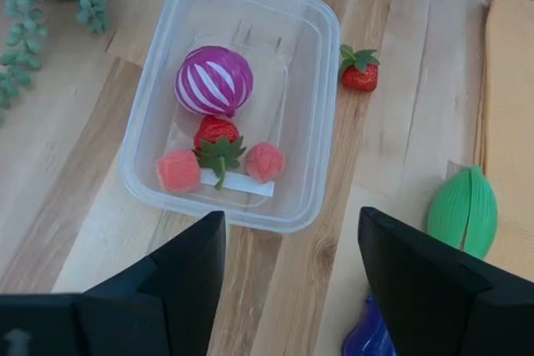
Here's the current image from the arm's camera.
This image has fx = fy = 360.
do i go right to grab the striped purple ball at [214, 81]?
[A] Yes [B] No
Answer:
[B] No
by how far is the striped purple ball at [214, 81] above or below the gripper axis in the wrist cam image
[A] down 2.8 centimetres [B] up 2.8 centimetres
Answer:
[B] up 2.8 centimetres
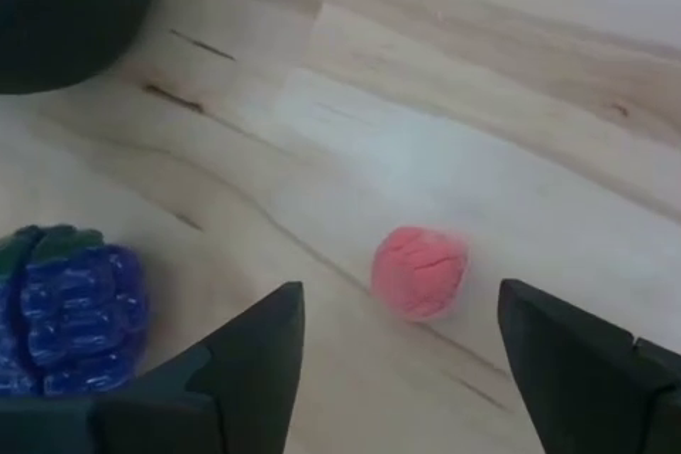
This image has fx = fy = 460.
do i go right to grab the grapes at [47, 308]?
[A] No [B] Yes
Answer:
[A] No
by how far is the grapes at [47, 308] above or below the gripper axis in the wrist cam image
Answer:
Down 0.7 centimetres.
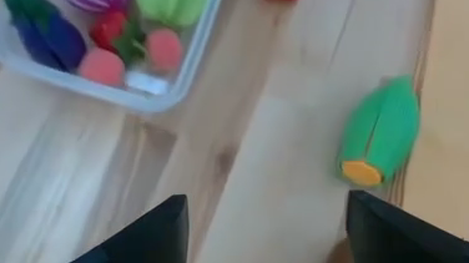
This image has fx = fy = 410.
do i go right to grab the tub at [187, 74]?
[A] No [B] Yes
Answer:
[A] No
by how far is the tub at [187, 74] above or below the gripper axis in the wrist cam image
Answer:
Up 0.9 centimetres.
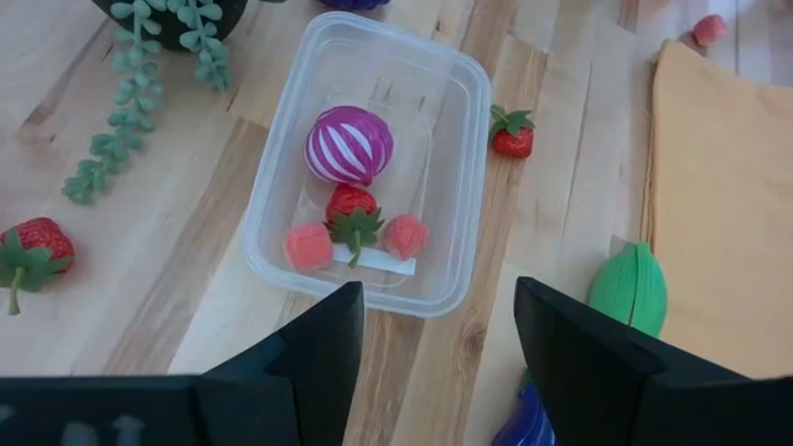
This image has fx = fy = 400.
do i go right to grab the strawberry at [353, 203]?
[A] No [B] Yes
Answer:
[A] No
